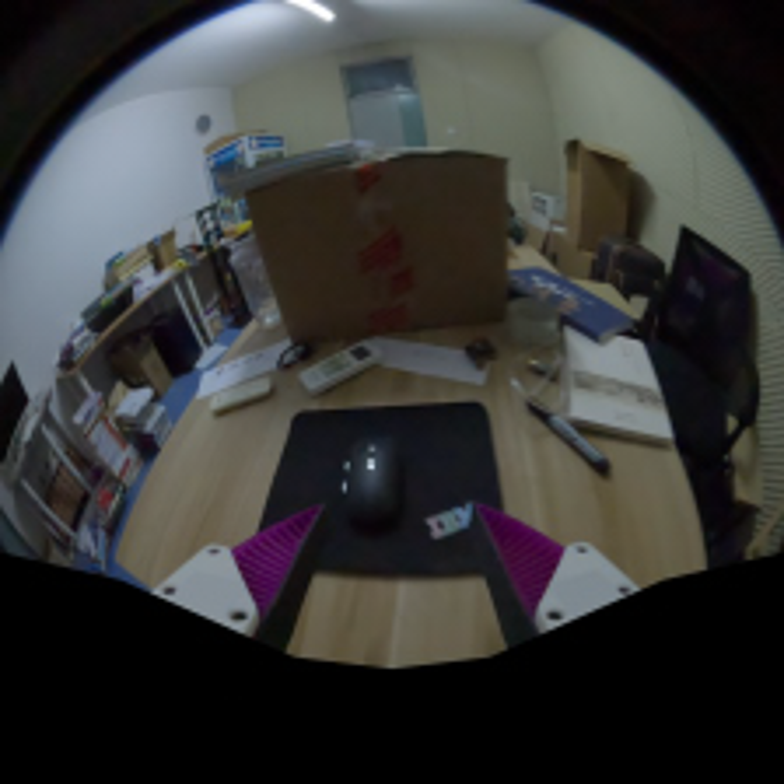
Determine the physical width of the mouse near [372, 470]. Tell me briefly.
Answer: Probably around 5.5 cm.
Camera distance of the notebook near [610, 386]? Tell me briefly.
Answer: Close to 35.5 cm.
